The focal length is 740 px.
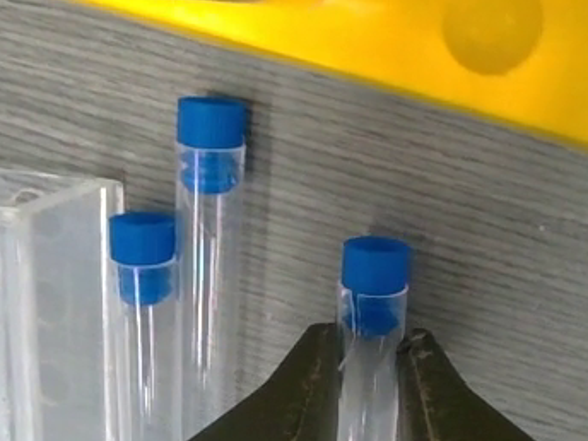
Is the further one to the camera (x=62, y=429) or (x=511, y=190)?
(x=62, y=429)

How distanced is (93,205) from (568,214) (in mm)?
95

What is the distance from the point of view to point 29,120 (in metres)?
0.162

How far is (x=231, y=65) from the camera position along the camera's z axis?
0.485 feet

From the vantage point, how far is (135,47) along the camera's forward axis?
15.2cm

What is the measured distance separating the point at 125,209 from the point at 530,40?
8.9cm

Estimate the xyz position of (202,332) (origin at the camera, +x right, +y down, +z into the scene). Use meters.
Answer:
(-0.019, 0.024, 0.158)

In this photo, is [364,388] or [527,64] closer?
[527,64]

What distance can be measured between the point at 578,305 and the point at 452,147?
4.0 centimetres

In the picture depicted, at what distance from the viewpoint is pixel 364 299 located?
138 mm

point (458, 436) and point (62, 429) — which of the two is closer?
point (458, 436)

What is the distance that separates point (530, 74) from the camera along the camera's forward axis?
119 mm

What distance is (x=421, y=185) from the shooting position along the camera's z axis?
143mm

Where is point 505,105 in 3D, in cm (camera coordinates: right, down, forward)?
(3.5, -1.9, 12.1)

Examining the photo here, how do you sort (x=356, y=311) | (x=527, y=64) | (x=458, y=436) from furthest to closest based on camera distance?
(x=356, y=311)
(x=527, y=64)
(x=458, y=436)

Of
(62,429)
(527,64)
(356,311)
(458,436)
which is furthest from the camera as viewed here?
(62,429)

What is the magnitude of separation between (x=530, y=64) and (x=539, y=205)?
31mm

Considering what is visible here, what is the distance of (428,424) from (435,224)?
60 mm

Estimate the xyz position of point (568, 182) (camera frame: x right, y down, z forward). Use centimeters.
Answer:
(5.2, -0.7, 13.5)

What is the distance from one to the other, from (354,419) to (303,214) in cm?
4.3

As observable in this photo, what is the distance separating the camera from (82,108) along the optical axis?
0.518 feet

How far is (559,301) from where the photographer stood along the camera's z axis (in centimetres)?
14.1

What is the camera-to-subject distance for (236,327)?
0.160 metres
